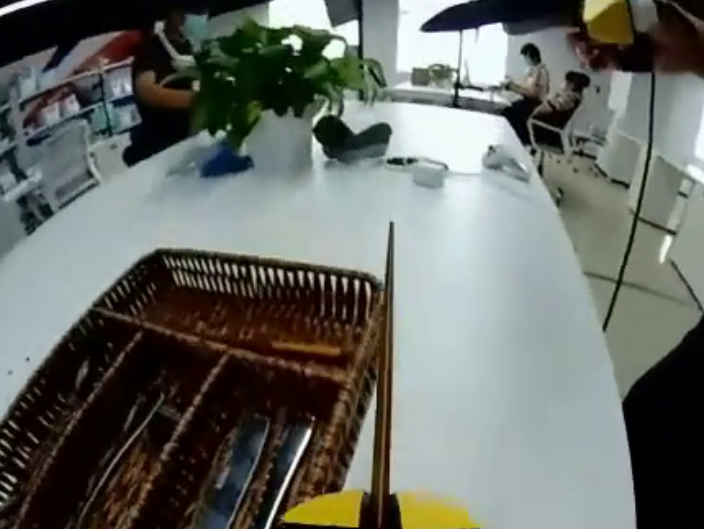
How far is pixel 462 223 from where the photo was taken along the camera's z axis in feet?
1.500

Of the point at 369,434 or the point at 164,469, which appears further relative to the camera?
the point at 369,434

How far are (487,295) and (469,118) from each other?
4.126 ft

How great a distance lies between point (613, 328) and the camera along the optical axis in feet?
4.214

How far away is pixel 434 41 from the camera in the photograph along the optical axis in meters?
4.303

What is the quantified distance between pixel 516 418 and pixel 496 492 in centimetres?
6.0

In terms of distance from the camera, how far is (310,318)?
295 millimetres

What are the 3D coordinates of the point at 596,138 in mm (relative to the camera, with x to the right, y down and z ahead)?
(3016, -1787, 3425)

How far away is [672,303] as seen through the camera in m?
1.417

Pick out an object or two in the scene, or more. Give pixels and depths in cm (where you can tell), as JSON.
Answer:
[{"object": "white table", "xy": [495, 325], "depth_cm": 28.8}, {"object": "thin stick-like utensil", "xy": [387, 374]}, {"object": "basket", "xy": [167, 439]}]

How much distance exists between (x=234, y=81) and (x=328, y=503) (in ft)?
2.084

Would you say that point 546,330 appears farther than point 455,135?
No

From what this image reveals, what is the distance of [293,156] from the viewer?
2.248ft

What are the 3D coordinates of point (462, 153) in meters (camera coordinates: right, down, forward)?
(0.260, -0.280, 0.787)

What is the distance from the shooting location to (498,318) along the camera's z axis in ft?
0.969

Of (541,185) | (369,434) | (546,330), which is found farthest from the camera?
(541,185)

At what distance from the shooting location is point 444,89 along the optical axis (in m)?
3.140

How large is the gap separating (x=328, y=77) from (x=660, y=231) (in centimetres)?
328.9
